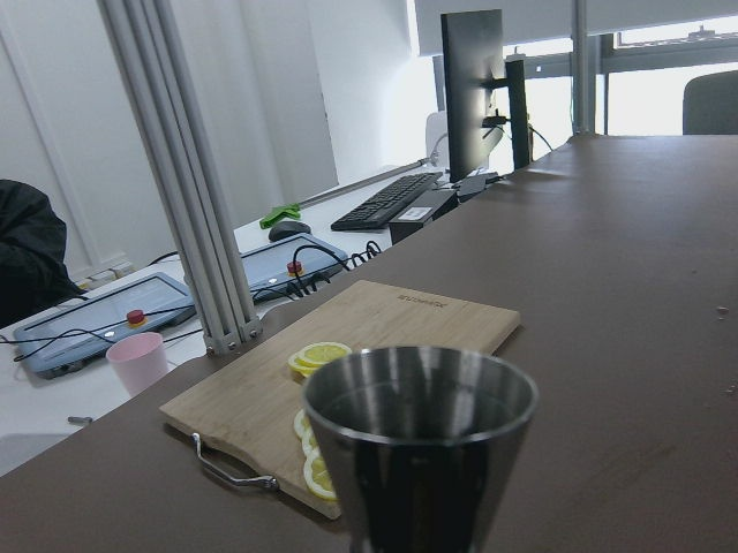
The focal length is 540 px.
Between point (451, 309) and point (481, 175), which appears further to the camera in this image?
point (481, 175)

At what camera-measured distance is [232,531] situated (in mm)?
405

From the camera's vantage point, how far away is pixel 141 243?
2622 mm

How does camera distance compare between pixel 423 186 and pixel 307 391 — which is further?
pixel 423 186

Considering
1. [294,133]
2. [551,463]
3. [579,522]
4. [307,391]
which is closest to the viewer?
[307,391]

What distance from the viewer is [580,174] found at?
1.136 metres

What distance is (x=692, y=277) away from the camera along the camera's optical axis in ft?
2.182

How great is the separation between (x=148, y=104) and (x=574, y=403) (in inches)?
19.63

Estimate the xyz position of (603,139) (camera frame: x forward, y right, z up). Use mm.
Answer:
(1388, 606, 362)

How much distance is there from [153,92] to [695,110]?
7.179 ft

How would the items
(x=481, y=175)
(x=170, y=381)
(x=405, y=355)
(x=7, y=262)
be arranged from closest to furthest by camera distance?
(x=405, y=355), (x=170, y=381), (x=7, y=262), (x=481, y=175)

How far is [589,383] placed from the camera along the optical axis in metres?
0.508

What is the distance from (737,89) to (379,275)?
1.913 m

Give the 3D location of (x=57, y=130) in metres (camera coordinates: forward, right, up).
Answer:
(2.250, -1.316, 0.628)

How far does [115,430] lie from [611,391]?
1.592ft

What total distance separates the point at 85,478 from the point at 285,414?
0.613ft

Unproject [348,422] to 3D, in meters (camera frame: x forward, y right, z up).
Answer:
(0.123, -0.005, -0.033)

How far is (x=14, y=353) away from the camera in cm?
98.0

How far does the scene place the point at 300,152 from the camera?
8.882ft

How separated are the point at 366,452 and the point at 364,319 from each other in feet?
1.829

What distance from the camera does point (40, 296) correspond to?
1.206m

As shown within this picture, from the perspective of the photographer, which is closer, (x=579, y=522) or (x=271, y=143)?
(x=579, y=522)

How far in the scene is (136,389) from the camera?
0.750m
